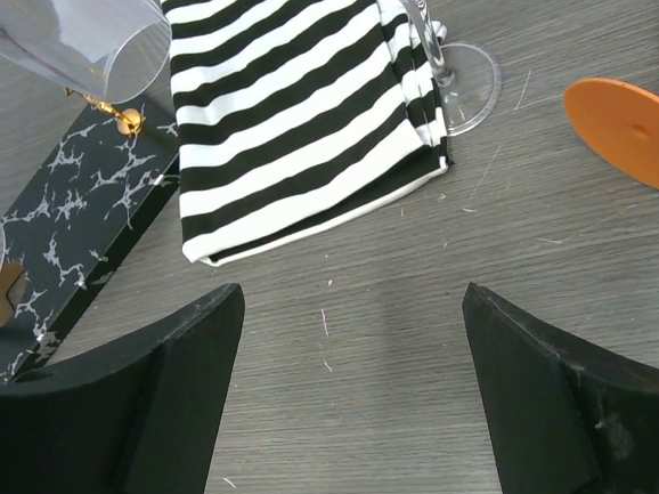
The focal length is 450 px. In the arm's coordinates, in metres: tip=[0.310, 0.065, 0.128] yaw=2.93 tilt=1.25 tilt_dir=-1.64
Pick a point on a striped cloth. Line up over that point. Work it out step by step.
Striped cloth: at (308, 99)
Spot straight below the gripper: (434, 337)
Gap right in the picture ~ -0.077 m
Gap up in the picture ~ 0.170 m
Picture right, in the arm's axes = (cos(yaw), sin(yaw)) = (cos(2.93), sin(2.93)) = (-0.978, 0.210)
Picture up, in the arm's axes = (-sin(yaw), cos(yaw)) = (-0.210, -0.978)
Move = gap right * picture right + gap up * picture up = -0.077 * (-0.978, 0.210) + 0.170 * (-0.210, -0.978) = (0.040, -0.182) m
Goal = tip + move = (0.310, 0.065) + (0.040, -0.182) = (0.350, -0.117) m
Length of the move = sqrt(0.040**2 + (-0.182)**2) = 0.186 m
Already lined up (within 0.02 m)? 0.186 >= 0.02, so no
